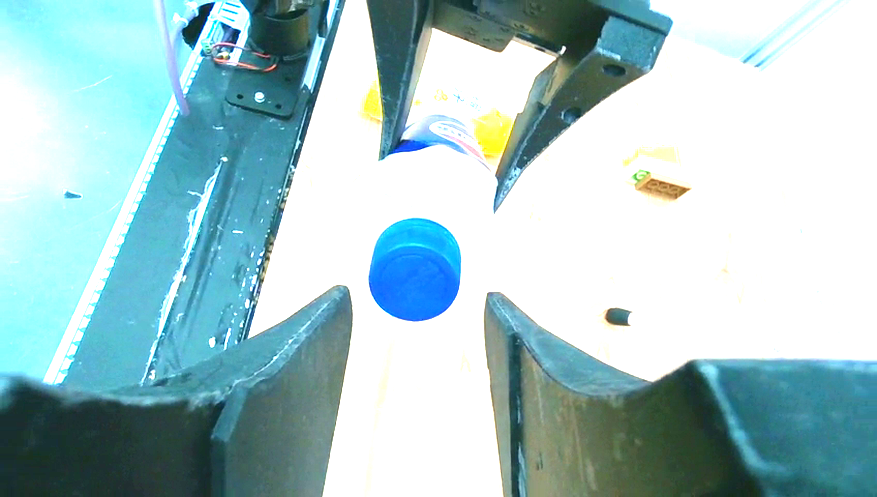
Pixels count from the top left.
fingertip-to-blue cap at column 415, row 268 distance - 0.017 m
